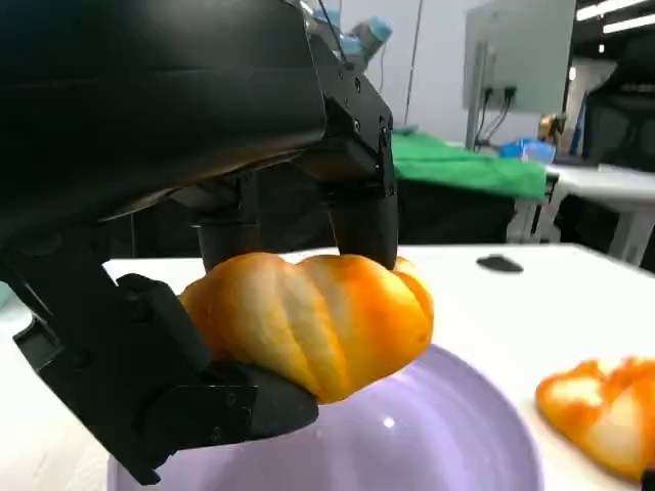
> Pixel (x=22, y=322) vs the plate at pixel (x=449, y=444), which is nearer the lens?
plate at pixel (x=449, y=444)
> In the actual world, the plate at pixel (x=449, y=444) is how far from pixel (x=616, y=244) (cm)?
106
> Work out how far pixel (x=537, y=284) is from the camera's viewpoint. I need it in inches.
19
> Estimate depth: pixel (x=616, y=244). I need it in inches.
41
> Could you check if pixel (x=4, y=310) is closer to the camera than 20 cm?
no
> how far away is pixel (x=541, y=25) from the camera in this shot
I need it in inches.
42
